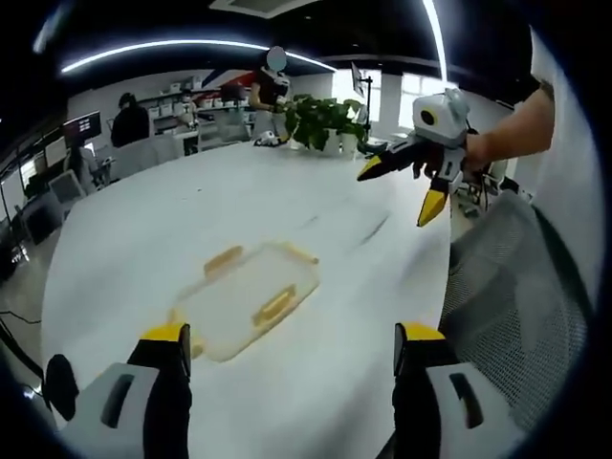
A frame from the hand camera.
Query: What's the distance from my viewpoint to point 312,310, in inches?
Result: 8.5 in.
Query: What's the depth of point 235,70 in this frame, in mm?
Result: 4233 mm.
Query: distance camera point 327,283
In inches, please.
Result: 9.9 in.
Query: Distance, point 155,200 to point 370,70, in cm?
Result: 634.2 cm.
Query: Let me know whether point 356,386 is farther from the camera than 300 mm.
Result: No.
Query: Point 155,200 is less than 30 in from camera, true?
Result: Yes.
